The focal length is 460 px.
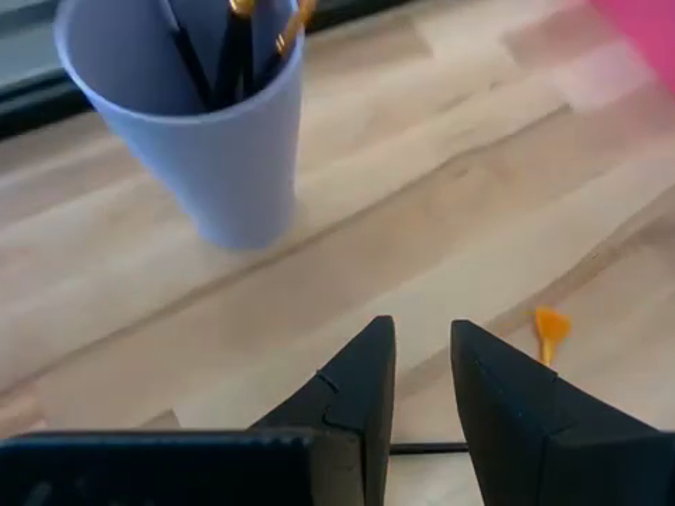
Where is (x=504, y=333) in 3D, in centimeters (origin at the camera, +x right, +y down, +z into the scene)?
(9.6, 4.7, 25.4)

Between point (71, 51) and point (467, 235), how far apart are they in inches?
8.34

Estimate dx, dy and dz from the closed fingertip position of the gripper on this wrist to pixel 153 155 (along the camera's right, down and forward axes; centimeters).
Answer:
(-8.5, -5.5, 6.0)

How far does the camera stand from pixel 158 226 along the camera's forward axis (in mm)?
267

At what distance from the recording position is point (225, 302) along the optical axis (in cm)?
25.3

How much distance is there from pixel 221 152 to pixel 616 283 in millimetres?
245

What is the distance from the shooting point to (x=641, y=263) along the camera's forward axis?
0.899 feet

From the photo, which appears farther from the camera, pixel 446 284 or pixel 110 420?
pixel 446 284

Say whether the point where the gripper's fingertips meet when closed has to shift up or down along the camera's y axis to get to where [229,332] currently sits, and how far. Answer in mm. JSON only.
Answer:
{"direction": "down", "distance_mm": 22}

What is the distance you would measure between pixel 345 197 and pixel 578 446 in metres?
0.24

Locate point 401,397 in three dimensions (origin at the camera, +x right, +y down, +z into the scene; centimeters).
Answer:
(3.4, 7.7, 23.9)

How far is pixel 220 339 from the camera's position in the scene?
0.25 metres

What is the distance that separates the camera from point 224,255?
263 mm

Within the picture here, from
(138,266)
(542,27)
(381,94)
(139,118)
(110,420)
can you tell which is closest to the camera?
(139,118)

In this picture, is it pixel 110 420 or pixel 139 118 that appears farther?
pixel 110 420

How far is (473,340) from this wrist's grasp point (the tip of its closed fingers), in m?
0.02

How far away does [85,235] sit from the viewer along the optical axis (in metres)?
0.26

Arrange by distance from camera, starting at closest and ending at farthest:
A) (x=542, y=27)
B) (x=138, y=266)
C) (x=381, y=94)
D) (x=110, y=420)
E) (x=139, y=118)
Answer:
(x=139, y=118) < (x=110, y=420) < (x=138, y=266) < (x=381, y=94) < (x=542, y=27)

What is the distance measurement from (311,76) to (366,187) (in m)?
0.09

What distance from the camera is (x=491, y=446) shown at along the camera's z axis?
75 millimetres

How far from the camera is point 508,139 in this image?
30.1 cm

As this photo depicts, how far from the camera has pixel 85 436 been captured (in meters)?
0.04

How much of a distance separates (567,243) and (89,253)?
0.919ft

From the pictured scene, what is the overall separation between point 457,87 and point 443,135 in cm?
4.3

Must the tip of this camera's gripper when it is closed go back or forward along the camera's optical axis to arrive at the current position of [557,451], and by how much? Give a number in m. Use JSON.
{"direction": "back", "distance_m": 0.055}

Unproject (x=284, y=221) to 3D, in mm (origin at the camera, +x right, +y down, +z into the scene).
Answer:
(-29, -18, 259)
